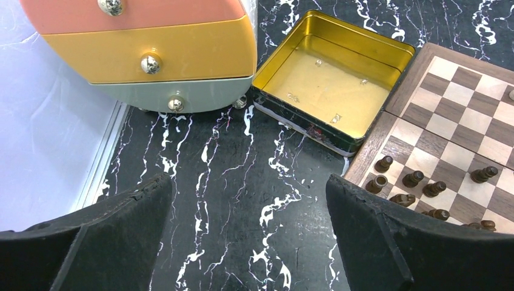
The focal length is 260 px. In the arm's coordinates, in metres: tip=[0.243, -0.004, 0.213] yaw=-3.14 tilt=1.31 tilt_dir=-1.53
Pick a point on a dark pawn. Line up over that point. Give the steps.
Dark pawn: pixel (480, 175)
Spot straight below the gripper: (268, 227)
Error right in the picture ≈ 0.241 m
Error up in the picture ≈ 0.047 m
Picture right, in the arm's axes = (cos(yaw), sin(yaw)) = (cos(-3.14), sin(-3.14)) = (-1.000, -0.002)
Picture up, in the arm's axes = (-sin(yaw), cos(yaw)) = (0.002, -1.000)
Move = error right * picture right + error up * picture up = 0.241 * (-1.000, -0.002) + 0.047 * (0.002, -1.000) = (-0.241, -0.047) m
Target = tip + move = (0.243, -0.004) + (-0.241, -0.047) = (0.002, -0.051) m
Length of the move = sqrt((-0.241)^2 + (-0.047)^2) = 0.246 m
Lined up before the move (within 0.02 m)? 0.246 >= 0.02, so no
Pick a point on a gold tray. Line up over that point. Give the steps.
Gold tray: pixel (329, 74)
Spot straight below the gripper: (268, 227)
Error right in the picture ≈ 0.100 m
Error up in the picture ≈ 0.230 m
Picture right, in the arm's axes = (cos(yaw), sin(yaw)) = (cos(-3.14), sin(-3.14)) = (-1.000, -0.002)
Picture up, in the arm's axes = (-sin(yaw), cos(yaw)) = (0.002, -1.000)
Move = error right * picture right + error up * picture up = 0.100 * (-1.000, -0.002) + 0.230 * (0.002, -1.000) = (-0.100, -0.230) m
Target = tip + move = (0.243, -0.004) + (-0.100, -0.230) = (0.143, -0.234) m
Length of the move = sqrt((-0.100)^2 + (-0.230)^2) = 0.251 m
Lined up before the move (within 0.02 m)? 0.251 >= 0.02, so no
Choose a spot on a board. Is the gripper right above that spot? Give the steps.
Board: pixel (443, 130)
Spot straight below the gripper: (268, 227)
Error right in the picture ≈ 0.225 m
Error up in the picture ≈ 0.111 m
Picture right, in the arm's axes = (cos(yaw), sin(yaw)) = (cos(-3.14), sin(-3.14)) = (-1.000, -0.002)
Picture up, in the arm's axes = (-sin(yaw), cos(yaw)) = (0.002, -1.000)
Move = error right * picture right + error up * picture up = 0.225 * (-1.000, -0.002) + 0.111 * (0.002, -1.000) = (-0.225, -0.111) m
Target = tip + move = (0.243, -0.004) + (-0.225, -0.111) = (0.018, -0.115) m
Length of the move = sqrt((-0.225)^2 + (-0.111)^2) = 0.251 m
Lined up (within 0.02 m)? 0.251 >= 0.02, so no
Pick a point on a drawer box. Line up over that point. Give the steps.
Drawer box: pixel (57, 16)
Spot straight below the gripper: (268, 227)
Error right in the picture ≈ -0.184 m
Error up in the picture ≈ 0.167 m
Picture right, in the arm's axes = (cos(yaw), sin(yaw)) = (cos(-3.14), sin(-3.14)) = (-1.000, -0.002)
Picture up, in the arm's axes = (-sin(yaw), cos(yaw)) = (0.002, -1.000)
Move = error right * picture right + error up * picture up = -0.184 * (-1.000, -0.002) + 0.167 * (0.002, -1.000) = (0.184, -0.167) m
Target = tip + move = (0.243, -0.004) + (0.184, -0.167) = (0.427, -0.171) m
Length of the move = sqrt(0.184^2 + (-0.167)^2) = 0.248 m
Lined up before the move (within 0.02 m)? 0.248 >= 0.02, so no
